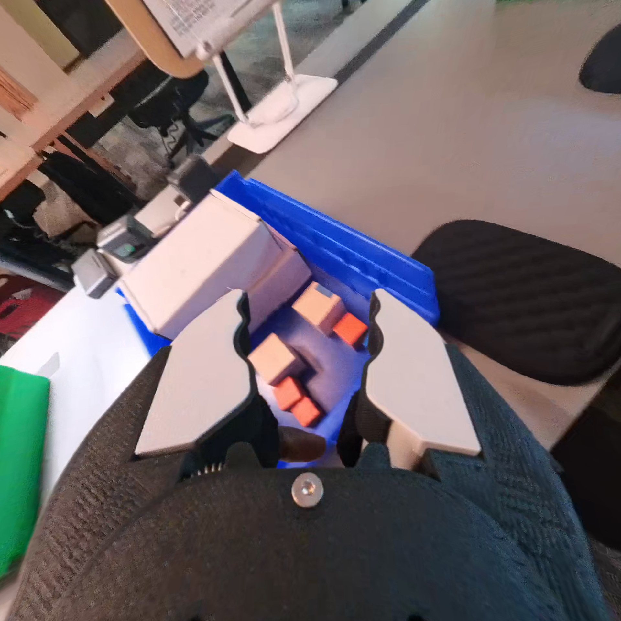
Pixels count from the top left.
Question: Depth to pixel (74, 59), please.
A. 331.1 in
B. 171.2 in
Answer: B.

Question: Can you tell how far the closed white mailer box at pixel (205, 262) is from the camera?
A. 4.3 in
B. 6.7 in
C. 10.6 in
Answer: C.

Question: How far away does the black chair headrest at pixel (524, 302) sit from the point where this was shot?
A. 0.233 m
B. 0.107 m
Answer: A.

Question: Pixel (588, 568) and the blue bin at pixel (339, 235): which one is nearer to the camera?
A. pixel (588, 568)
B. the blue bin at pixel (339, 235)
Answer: A.

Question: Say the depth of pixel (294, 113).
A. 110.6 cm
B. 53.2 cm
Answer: B.

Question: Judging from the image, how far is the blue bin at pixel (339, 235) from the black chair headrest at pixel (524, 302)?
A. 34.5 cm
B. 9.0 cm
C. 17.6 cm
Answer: C.

